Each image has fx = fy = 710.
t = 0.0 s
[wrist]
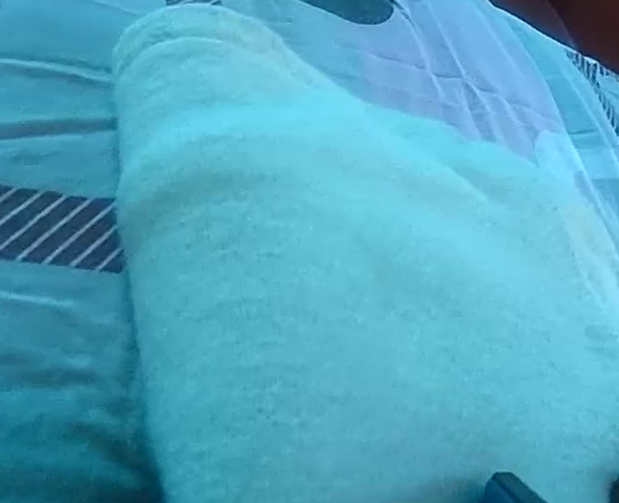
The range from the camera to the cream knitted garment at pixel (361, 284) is 164 mm.
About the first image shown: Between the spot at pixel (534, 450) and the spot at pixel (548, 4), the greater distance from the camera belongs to the spot at pixel (548, 4).
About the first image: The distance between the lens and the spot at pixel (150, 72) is 191 mm.
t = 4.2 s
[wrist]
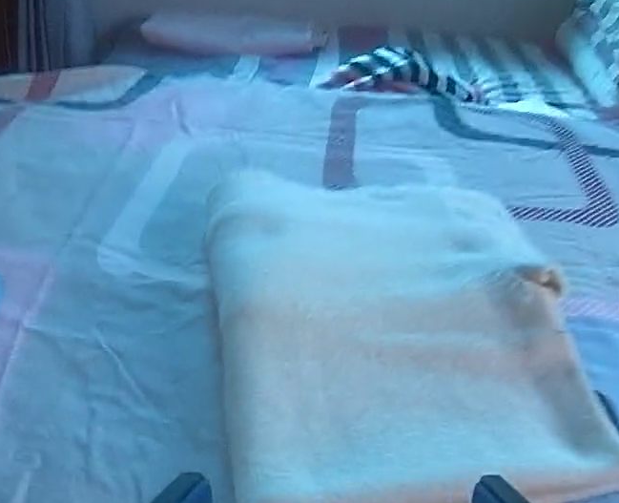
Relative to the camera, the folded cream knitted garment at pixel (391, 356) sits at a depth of 355 mm.
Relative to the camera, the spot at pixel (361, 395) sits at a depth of 335 mm.
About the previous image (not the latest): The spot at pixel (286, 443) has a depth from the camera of 133 mm.
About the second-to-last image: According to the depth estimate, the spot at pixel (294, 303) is 151 mm from the camera.
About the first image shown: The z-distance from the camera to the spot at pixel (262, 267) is 153 mm.
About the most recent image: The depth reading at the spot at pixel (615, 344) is 413 mm.
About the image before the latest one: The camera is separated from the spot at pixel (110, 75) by 215 mm.
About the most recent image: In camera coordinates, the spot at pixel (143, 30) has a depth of 1937 mm.
